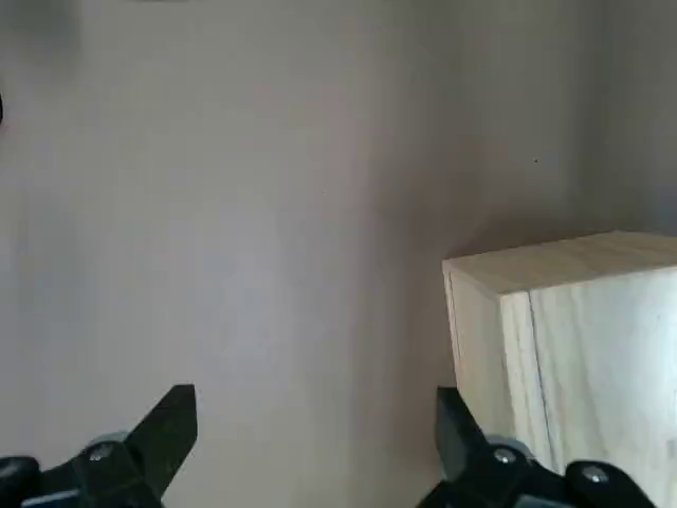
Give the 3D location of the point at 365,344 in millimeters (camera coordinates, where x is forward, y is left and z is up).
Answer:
(602, -37, -124)

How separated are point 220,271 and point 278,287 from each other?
86mm

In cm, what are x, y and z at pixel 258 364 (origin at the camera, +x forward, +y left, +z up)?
(60.5, 12.0, -15.4)

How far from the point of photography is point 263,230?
57.6cm

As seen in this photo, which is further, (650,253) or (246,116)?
(246,116)

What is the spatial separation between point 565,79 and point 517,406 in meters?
0.436

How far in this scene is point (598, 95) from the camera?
0.553 meters

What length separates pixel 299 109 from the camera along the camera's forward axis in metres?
0.552

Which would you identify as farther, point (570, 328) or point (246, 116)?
point (246, 116)

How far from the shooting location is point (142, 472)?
0.109 m

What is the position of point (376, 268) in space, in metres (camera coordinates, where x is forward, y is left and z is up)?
(0.586, -0.051, -0.012)

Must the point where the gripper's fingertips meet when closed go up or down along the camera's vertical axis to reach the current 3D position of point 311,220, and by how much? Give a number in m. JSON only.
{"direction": "up", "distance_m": 0.105}

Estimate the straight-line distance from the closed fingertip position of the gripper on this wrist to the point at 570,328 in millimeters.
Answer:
320

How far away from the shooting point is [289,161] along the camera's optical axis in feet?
1.844

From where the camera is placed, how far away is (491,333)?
42.2 cm

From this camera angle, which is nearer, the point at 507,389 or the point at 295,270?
the point at 507,389

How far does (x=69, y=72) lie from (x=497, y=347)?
63.3cm

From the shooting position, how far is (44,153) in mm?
557

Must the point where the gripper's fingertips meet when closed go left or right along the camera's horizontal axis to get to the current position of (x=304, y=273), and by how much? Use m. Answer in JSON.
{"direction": "left", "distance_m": 0.043}

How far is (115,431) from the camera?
0.617 meters

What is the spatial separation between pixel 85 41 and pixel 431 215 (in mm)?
517

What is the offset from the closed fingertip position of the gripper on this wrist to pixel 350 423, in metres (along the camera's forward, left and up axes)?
(0.464, -0.024, -0.198)

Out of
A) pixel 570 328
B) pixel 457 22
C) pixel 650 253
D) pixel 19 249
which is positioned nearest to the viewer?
pixel 570 328

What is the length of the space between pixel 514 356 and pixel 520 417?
0.205 feet

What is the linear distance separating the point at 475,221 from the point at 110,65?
1.765 feet

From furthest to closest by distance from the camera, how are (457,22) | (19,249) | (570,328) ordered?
(19,249) > (457,22) > (570,328)

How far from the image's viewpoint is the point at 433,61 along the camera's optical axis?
54.5 cm
